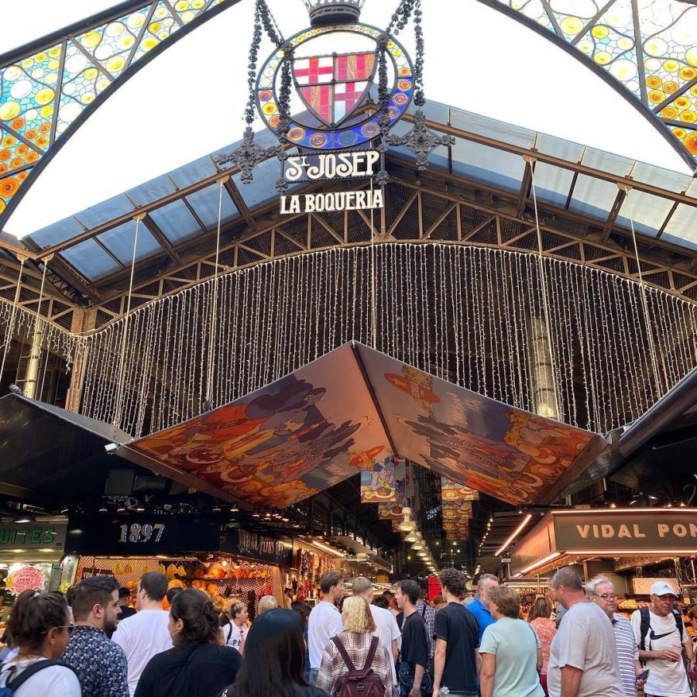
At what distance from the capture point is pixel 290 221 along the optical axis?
43.0 ft

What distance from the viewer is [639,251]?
11688 millimetres

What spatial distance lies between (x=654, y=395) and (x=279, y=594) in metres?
9.51

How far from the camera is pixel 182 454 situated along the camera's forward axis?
367 inches

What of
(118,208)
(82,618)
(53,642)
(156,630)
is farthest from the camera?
(118,208)

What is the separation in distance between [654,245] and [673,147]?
491cm

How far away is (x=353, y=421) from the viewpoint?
1047 centimetres

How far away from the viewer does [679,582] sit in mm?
11273

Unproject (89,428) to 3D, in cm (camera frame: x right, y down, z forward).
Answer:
(-361, 112, 891)

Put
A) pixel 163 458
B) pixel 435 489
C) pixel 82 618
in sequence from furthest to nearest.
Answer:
1. pixel 435 489
2. pixel 163 458
3. pixel 82 618

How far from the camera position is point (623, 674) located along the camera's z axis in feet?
13.6

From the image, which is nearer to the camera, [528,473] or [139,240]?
[528,473]

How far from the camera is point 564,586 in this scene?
10.9 ft

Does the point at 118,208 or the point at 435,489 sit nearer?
the point at 118,208

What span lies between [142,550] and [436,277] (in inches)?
323

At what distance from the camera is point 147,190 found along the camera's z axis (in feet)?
38.3

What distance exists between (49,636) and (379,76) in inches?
287

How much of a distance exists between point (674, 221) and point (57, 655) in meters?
11.4

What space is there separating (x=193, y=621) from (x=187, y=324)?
11581 millimetres

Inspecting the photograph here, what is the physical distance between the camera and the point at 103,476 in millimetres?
12648

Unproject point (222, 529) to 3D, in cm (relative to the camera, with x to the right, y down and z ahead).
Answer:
(-256, 368, 1302)

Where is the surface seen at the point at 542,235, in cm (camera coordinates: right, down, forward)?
(367, -215, 1210)

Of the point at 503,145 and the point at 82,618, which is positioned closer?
the point at 82,618
